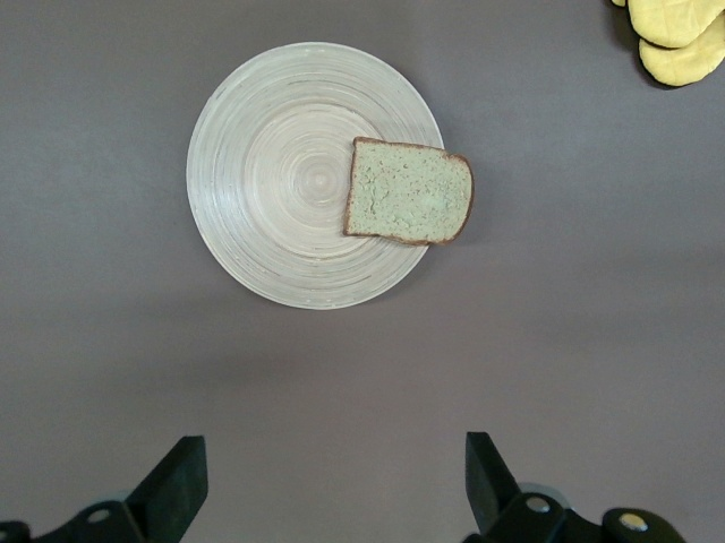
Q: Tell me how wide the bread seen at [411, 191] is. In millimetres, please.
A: That'd be about 142 millimetres.
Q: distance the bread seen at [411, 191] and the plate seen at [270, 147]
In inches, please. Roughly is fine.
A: The distance is about 7 inches.
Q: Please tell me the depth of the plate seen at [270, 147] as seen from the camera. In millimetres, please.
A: It's about 526 millimetres away.
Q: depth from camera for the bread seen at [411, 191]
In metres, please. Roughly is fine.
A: Around 0.49 metres.
